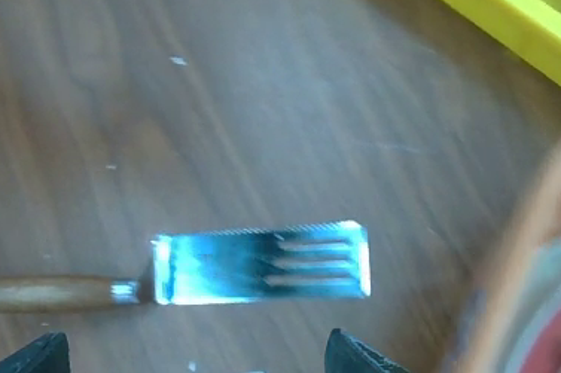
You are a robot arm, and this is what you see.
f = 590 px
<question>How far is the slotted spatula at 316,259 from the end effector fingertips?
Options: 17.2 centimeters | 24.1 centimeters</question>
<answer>24.1 centimeters</answer>
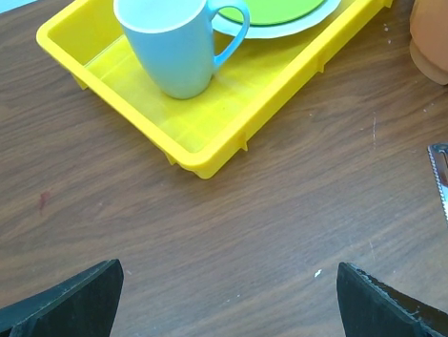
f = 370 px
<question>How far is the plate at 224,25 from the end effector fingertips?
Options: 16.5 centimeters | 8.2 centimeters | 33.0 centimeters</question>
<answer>33.0 centimeters</answer>
